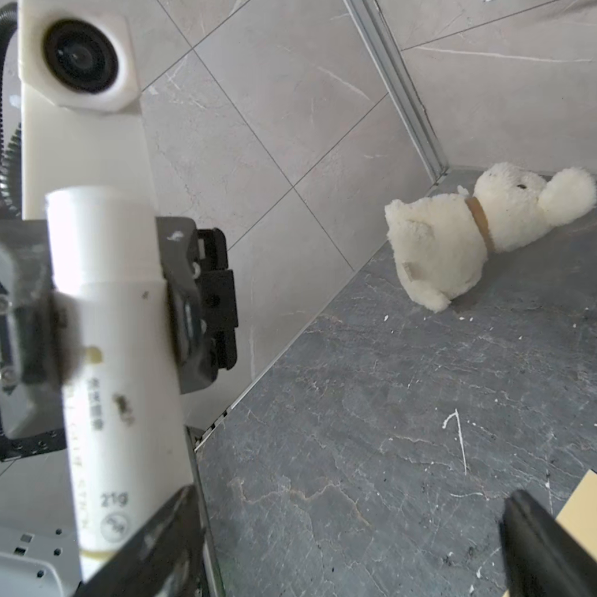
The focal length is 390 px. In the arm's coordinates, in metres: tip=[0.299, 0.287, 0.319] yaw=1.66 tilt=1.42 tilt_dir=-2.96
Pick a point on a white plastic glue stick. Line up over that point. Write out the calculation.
White plastic glue stick: at (120, 392)
Where the gripper would land: below the image
Error right in the image ≈ -0.029 m
Error up in the image ≈ 0.011 m
Image right, in the arm's axes = (cos(yaw), sin(yaw)) = (cos(1.66), sin(1.66)) = (-0.089, 0.996)
Image up, in the arm's axes = (-sin(yaw), cos(yaw)) = (-0.996, -0.089)
Move = error right * image right + error up * image up = -0.029 * (-0.089, 0.996) + 0.011 * (-0.996, -0.089) = (-0.008, -0.030) m
New position = tip + move = (0.299, 0.287) + (-0.008, -0.030) = (0.291, 0.257) m
Length of the move = sqrt((-0.008)^2 + (-0.030)^2) = 0.031 m
Lined up to begin with (within 0.02 m)? 0.031 >= 0.02, so no
